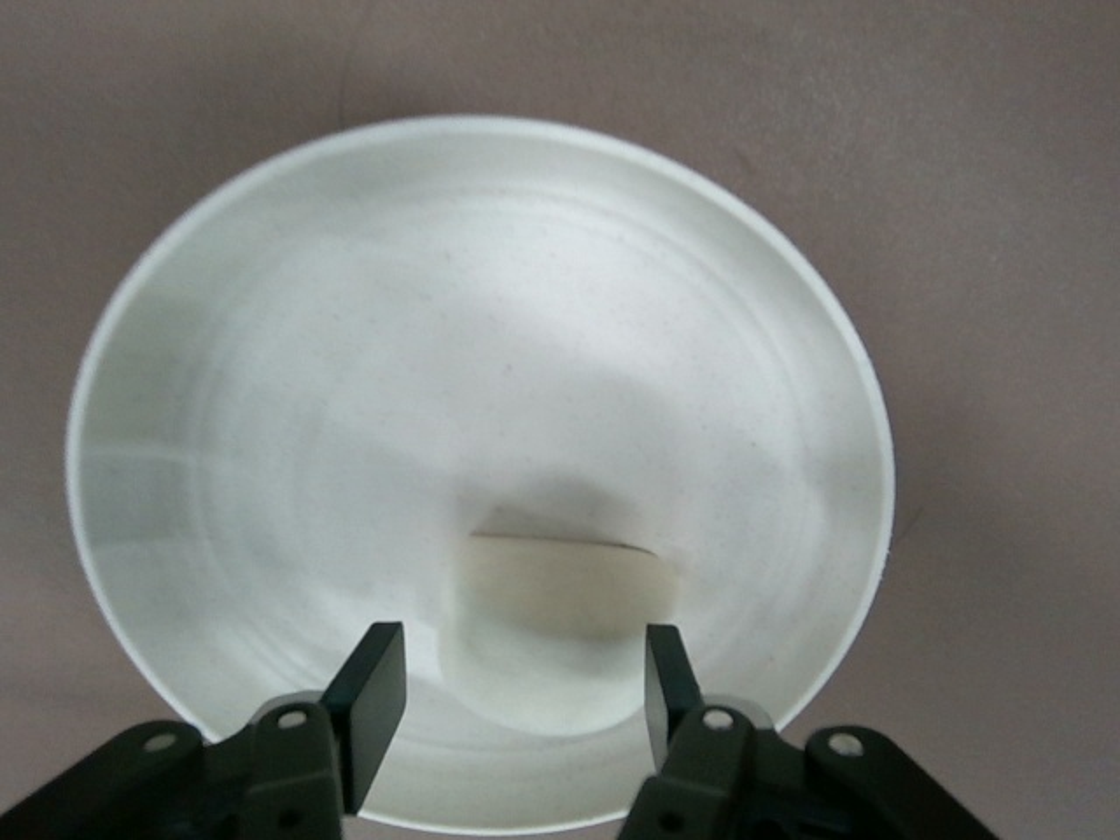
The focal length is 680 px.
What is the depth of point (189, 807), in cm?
10.2
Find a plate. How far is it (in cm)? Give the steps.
Location: (350, 350)
Opposite edges: (124, 282), (841, 660)
Size in pixels = √((841 − 124)² + (660 − 282)²) = 811 px
Physical size ≈ 18.5 cm
Distance = focal length × physical size ÷ size in pixels = 680 × 18.5 ÷ 811 = 15.5 cm
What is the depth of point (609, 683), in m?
0.167
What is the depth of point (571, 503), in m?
0.184
